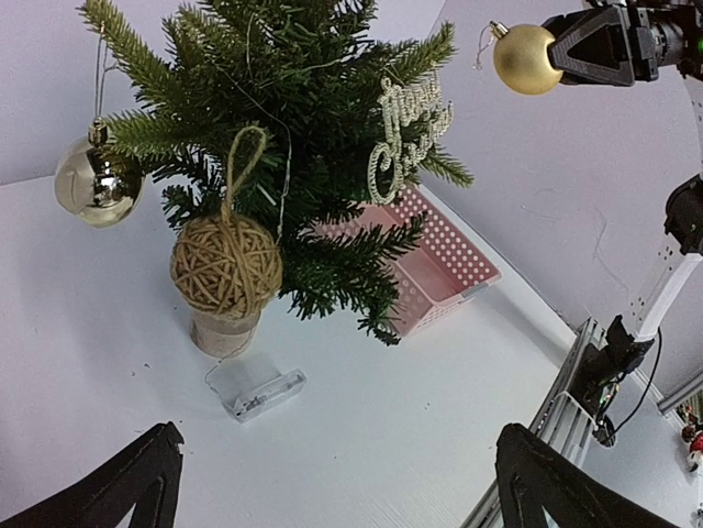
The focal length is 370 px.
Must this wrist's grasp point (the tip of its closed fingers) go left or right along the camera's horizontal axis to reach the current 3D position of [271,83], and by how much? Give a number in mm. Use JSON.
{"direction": "left", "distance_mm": 33}

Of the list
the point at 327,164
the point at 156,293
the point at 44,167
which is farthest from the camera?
the point at 44,167

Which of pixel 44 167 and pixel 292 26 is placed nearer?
pixel 292 26

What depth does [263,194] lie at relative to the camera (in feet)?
0.63

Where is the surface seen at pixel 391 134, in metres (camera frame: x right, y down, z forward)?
(0.026, -0.062, 0.182)

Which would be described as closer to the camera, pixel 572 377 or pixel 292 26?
pixel 292 26

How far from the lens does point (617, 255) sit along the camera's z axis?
0.67 metres

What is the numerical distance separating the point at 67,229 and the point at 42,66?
238 mm

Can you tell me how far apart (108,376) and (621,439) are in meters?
0.80

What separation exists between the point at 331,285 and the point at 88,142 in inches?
6.30

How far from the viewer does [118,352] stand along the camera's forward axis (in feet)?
1.10

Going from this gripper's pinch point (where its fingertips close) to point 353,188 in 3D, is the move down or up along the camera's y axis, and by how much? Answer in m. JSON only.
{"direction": "up", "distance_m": 0.091}

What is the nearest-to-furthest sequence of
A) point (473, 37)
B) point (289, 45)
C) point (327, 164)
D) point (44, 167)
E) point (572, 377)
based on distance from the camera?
point (289, 45) → point (327, 164) → point (44, 167) → point (572, 377) → point (473, 37)

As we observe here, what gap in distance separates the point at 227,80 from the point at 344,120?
0.06 meters

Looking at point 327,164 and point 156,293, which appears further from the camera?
point 156,293

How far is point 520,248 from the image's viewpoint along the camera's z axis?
0.83 m

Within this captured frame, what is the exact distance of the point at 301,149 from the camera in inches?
7.59

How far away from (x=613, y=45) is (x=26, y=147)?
724 mm

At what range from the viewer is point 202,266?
158 millimetres

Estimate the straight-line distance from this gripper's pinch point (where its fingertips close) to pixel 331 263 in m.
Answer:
0.15

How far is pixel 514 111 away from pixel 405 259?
0.45 metres

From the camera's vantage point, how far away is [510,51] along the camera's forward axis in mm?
228

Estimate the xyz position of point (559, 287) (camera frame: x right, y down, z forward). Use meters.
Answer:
(0.514, 0.070, 0.778)

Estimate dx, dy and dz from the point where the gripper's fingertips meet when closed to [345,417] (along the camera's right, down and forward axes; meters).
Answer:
(0.005, 0.123, 0.297)

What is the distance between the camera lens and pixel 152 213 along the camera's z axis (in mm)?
495

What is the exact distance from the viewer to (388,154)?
0.18m

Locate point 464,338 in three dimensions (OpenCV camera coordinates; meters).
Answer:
(0.194, 0.127, 0.562)
